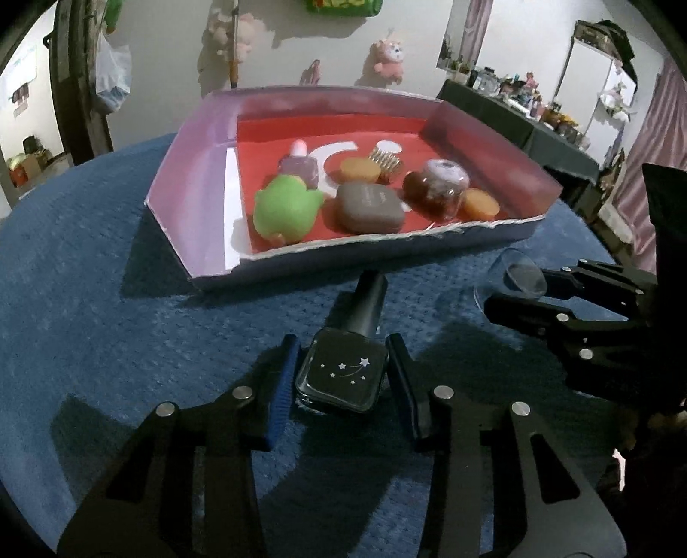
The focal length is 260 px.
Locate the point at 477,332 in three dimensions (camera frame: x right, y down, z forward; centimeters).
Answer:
(8.8, 3.8, 15.2)

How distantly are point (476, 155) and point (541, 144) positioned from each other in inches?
41.95

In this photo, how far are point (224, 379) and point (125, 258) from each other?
125 mm

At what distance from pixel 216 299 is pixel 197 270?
21 mm

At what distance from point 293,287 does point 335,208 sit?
82 mm

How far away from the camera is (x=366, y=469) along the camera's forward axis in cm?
9.7

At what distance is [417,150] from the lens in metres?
0.306

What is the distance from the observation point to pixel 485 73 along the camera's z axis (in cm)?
105.4

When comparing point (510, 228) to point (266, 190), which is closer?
point (266, 190)

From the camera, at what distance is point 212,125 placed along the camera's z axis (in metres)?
0.240

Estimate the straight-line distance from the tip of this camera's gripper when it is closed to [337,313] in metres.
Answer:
0.022

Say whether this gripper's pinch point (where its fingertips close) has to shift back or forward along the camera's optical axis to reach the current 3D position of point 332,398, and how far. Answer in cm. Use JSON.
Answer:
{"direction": "back", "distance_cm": 4.1}

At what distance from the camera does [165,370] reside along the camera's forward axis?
0.361 ft

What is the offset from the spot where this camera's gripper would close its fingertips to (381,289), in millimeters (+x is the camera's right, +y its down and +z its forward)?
(22, -26, 12)

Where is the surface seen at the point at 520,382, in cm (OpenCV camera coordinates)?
(11.5, 7.0, 13.0)

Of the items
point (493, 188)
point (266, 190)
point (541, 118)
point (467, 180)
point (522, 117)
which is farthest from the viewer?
point (541, 118)

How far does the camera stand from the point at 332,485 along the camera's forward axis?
0.090 metres

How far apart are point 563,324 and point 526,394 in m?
0.061

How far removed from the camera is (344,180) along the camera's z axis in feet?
0.740

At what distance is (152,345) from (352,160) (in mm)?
220

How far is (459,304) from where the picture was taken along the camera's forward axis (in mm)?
164

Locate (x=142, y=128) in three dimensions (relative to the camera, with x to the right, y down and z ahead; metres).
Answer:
(-0.991, -0.725, 0.893)

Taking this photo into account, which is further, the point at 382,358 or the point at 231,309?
the point at 231,309

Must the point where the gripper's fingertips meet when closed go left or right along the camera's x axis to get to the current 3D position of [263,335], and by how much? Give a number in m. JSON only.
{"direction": "left", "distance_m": 0.041}

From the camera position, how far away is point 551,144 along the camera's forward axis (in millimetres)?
883

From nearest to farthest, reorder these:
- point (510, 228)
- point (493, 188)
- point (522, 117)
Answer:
point (510, 228) < point (493, 188) < point (522, 117)

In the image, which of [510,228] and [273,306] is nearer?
[273,306]
